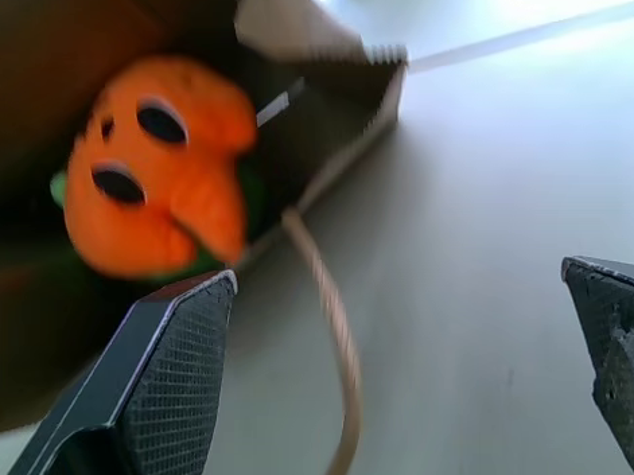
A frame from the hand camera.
[request] Tell me the distance from the camera to the orange toy. No need to be exact. Tell me briefly.
[reply] Estimated at 201 millimetres.
[request] I need the width of the orange toy. No need to be exact. Tell me briefly.
[reply] Around 66 millimetres, I'd say.
